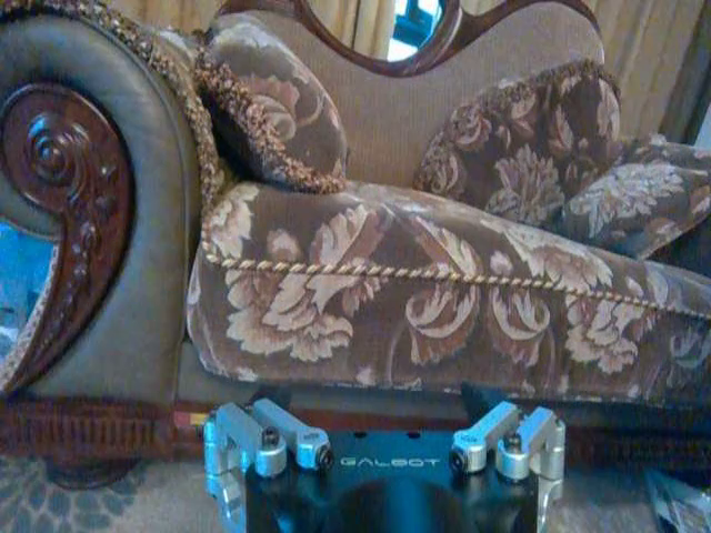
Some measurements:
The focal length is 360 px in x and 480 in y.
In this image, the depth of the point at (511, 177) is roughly 124.6 cm.
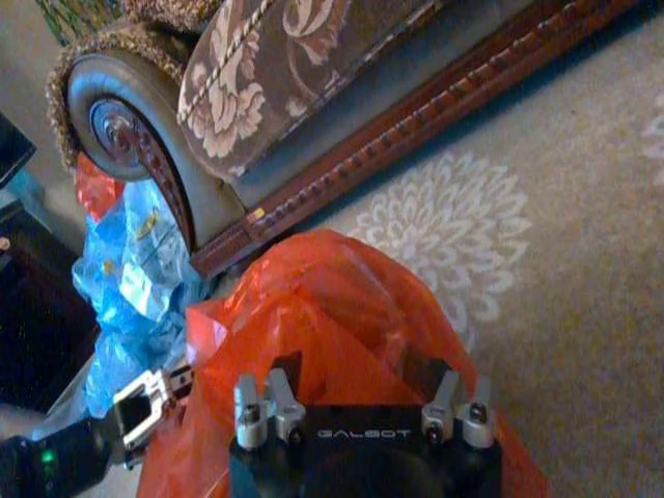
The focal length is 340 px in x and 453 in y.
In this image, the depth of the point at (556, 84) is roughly 67.6 cm.
